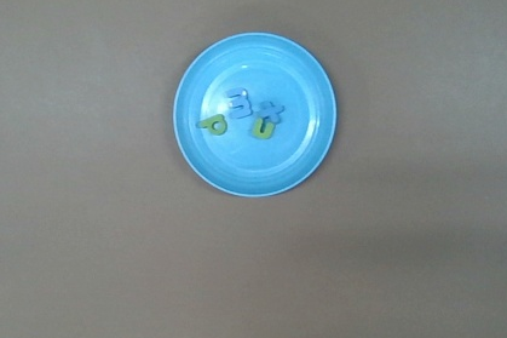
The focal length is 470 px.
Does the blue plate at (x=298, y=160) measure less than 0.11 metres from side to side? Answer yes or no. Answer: No
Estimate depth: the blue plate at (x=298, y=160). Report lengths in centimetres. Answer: 59.2 centimetres
